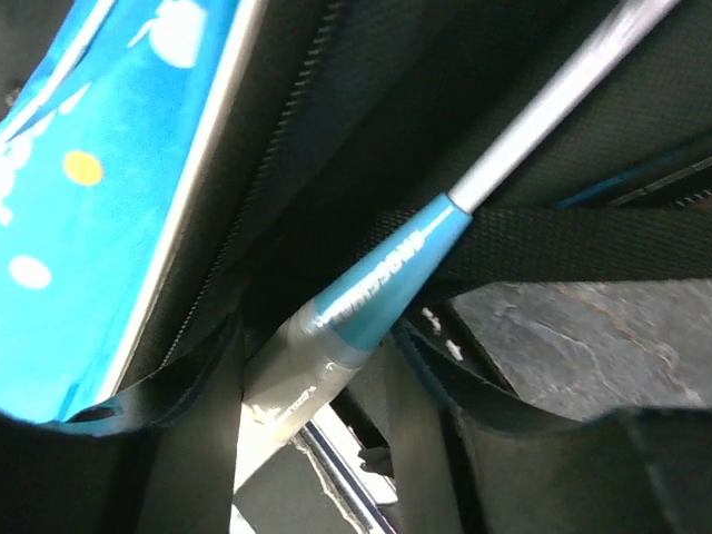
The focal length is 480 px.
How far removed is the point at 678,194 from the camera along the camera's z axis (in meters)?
0.116

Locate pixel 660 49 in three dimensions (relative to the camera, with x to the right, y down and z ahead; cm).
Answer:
(6.5, -4.7, 10.7)

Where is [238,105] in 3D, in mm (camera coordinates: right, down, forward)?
(-25, -34, 99)

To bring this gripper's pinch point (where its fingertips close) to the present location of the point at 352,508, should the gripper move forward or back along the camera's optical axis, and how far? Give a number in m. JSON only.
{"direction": "forward", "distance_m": 0.023}

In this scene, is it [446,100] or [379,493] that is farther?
[379,493]

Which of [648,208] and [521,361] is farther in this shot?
[521,361]

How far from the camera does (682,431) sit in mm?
35

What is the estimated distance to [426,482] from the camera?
0.089 meters

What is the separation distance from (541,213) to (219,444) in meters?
0.090

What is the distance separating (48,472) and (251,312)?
10.4 cm

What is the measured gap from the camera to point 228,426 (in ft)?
0.360

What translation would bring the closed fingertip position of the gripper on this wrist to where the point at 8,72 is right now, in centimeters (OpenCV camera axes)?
(-11.5, -8.8, 1.7)

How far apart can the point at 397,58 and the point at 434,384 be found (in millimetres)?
78

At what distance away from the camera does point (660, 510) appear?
3.5 centimetres

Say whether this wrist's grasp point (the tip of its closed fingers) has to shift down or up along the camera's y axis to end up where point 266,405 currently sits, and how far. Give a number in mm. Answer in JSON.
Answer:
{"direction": "down", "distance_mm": 22}

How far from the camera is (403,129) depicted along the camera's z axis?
12.5cm

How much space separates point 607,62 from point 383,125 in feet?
0.168

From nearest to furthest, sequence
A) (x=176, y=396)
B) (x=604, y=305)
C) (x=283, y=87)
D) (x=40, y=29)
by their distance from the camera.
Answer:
(x=176, y=396) < (x=283, y=87) < (x=604, y=305) < (x=40, y=29)

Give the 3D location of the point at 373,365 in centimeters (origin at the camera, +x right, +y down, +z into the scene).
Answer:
(0.5, 3.2, 15.6)

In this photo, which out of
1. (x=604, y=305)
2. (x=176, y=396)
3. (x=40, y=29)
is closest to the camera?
(x=176, y=396)

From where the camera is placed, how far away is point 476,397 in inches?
3.34

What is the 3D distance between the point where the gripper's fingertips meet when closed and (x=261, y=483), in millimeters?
77

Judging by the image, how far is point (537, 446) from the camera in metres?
0.046

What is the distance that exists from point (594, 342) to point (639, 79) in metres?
0.066

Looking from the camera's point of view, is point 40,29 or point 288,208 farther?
point 40,29

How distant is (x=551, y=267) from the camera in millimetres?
120

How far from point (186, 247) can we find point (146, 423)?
0.056 meters
